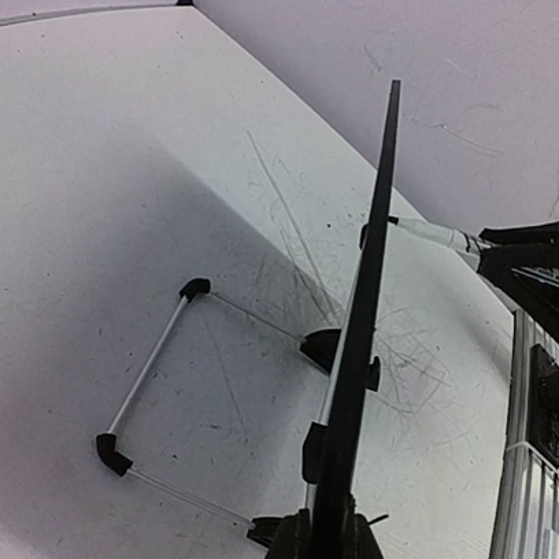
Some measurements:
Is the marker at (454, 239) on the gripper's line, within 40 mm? no
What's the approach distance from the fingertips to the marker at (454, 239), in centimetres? Approx. 15.9 cm.
